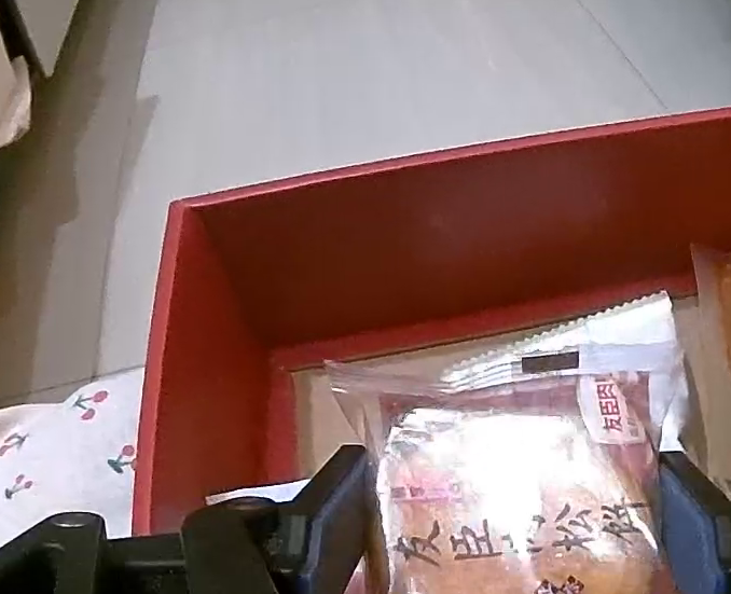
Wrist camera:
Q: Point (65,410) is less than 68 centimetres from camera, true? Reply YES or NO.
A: YES
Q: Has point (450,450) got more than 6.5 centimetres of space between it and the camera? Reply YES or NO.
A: YES
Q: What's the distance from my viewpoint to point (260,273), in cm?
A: approximately 25 centimetres
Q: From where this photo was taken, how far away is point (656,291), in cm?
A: approximately 26 centimetres
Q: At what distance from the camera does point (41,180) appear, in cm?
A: approximately 92 centimetres
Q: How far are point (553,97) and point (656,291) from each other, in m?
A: approximately 0.63 metres
